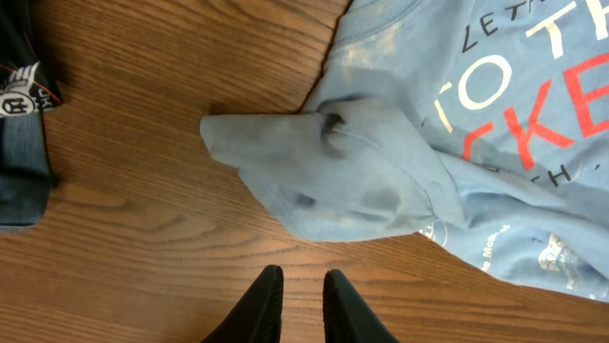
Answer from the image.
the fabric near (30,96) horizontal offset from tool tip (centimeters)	left by 15.2
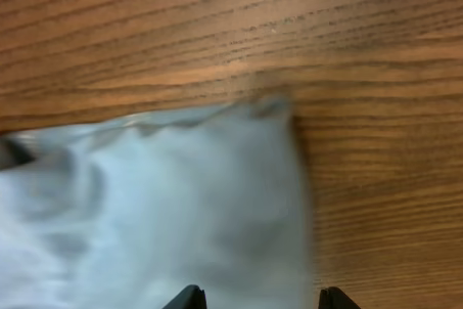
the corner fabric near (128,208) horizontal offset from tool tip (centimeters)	left by 8.0
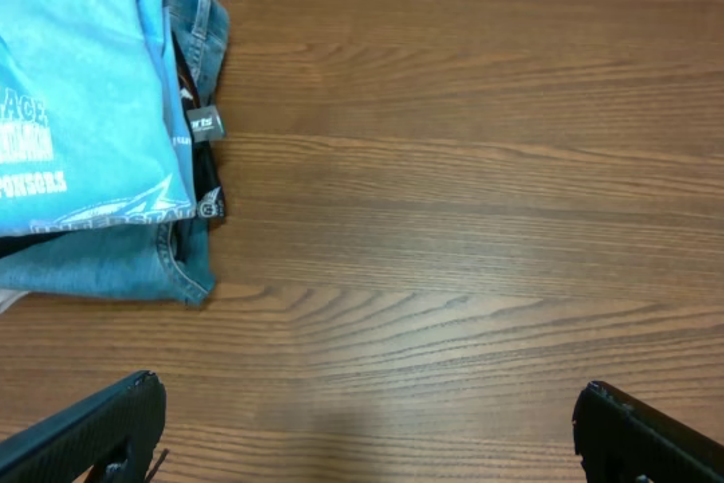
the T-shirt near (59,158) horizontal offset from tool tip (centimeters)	left by 20.0
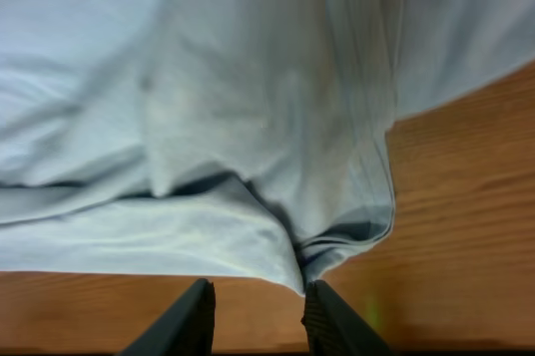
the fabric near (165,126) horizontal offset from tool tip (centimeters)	left by 4.8
